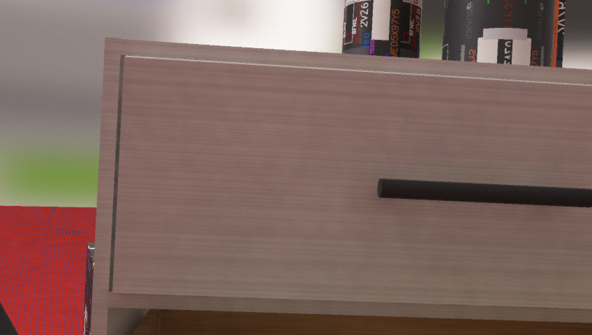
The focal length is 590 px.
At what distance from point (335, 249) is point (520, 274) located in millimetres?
117

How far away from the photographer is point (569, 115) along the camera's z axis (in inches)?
14.52

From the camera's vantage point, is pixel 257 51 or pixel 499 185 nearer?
pixel 499 185

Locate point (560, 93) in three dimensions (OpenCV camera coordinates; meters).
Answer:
(0.165, -0.046, 0.368)

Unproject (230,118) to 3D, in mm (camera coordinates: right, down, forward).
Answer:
(-40, -29, 354)

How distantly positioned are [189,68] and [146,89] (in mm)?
28

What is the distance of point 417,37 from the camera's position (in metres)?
0.529

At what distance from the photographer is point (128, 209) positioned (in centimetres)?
35.0

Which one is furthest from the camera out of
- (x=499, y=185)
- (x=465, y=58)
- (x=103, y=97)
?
(x=465, y=58)

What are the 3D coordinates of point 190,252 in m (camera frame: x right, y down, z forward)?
(-0.063, 0.051, 0.352)

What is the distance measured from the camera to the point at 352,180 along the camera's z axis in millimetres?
359

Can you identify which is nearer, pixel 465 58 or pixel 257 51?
pixel 257 51

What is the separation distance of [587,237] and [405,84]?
14.9 cm

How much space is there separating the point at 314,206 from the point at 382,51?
210mm

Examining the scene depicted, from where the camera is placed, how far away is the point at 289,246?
0.357 metres

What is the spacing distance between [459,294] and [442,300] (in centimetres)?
1.1

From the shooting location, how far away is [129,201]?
1.147 feet

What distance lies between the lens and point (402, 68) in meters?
0.373

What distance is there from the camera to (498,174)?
1.200 ft

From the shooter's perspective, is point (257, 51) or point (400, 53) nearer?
point (257, 51)

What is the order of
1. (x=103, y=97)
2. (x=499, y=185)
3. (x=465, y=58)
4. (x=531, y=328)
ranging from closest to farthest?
(x=499, y=185)
(x=103, y=97)
(x=465, y=58)
(x=531, y=328)

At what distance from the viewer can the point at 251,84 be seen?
0.354m

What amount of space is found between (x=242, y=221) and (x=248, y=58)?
0.330ft
